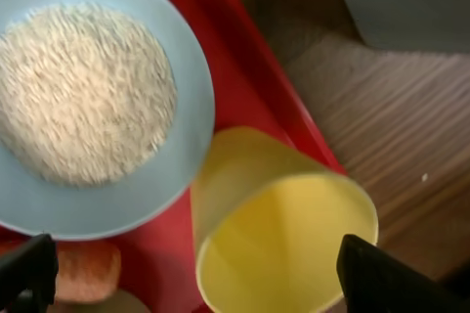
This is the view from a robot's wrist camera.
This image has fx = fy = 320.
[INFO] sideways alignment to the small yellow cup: 0.051 m right.
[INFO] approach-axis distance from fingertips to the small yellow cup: 0.069 m.
